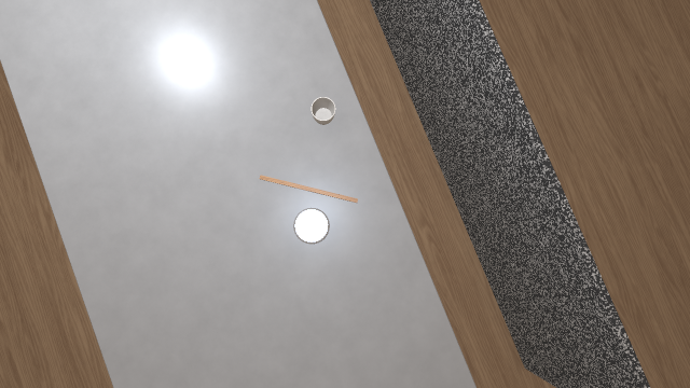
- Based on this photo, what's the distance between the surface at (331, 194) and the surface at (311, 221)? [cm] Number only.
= 8.6
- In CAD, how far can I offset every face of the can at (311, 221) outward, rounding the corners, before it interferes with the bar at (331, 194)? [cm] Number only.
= 3.8
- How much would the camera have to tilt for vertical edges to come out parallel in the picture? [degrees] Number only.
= 84
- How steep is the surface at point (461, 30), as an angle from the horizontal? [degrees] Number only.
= 90
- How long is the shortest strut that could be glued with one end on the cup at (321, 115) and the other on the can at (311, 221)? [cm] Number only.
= 20.1
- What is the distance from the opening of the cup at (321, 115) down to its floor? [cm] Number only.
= 6.4
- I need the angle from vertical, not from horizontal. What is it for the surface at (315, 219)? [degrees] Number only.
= 90
